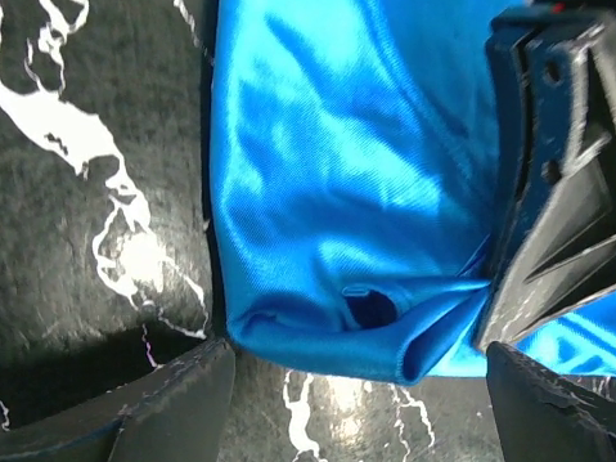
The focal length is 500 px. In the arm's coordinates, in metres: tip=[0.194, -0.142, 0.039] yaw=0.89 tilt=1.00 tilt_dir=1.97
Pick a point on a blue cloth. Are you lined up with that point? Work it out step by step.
Blue cloth: at (355, 143)
Where the gripper would land if lowered vertically: (362, 354)
Offset right in the image ≈ 0.017 m
Offset up in the image ≈ 0.070 m
Image right, in the arm's axes = (cos(yaw), sin(yaw)) = (cos(0.89), sin(0.89)) = (0.629, 0.777)
Image up, in the arm's axes = (-sin(yaw), cos(yaw)) = (-0.777, 0.629)
Move = offset right × image right + offset up × image up = 0.017 × (0.629, 0.777) + 0.070 × (-0.777, 0.629) = (-0.044, 0.057) m
New position = tip + move = (0.194, -0.142) + (-0.044, 0.057) = (0.150, -0.085) m
Distance to move = √((-0.044)² + 0.057²) = 0.072 m
Lined up (within 0.02 m)? 0.072 ≥ 0.02, so no
